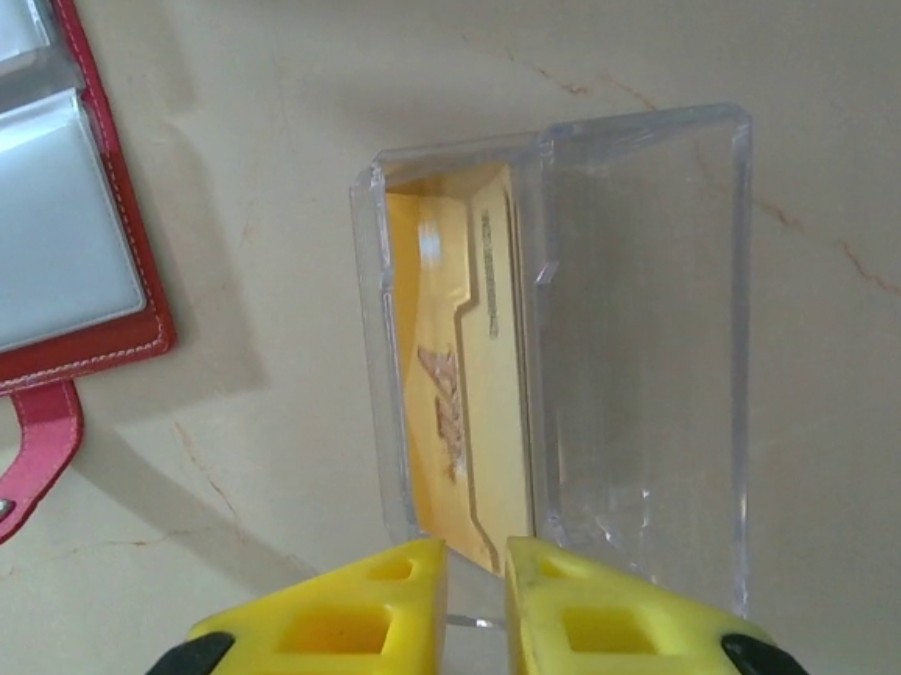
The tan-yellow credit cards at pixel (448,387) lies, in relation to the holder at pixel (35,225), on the right side of it in the image.
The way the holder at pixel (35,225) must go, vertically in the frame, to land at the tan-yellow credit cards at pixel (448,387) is down.
